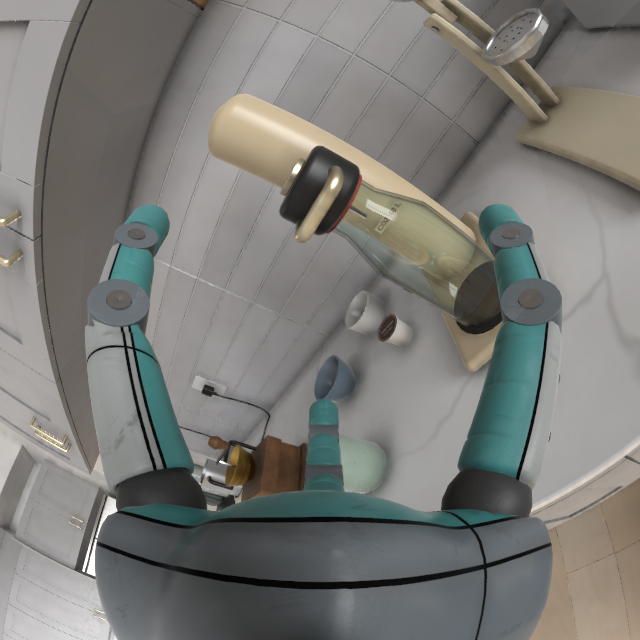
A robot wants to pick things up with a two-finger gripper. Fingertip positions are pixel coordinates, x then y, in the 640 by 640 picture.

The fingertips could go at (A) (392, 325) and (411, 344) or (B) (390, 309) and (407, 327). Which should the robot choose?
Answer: A

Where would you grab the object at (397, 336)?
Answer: [[391, 353], [410, 315]]

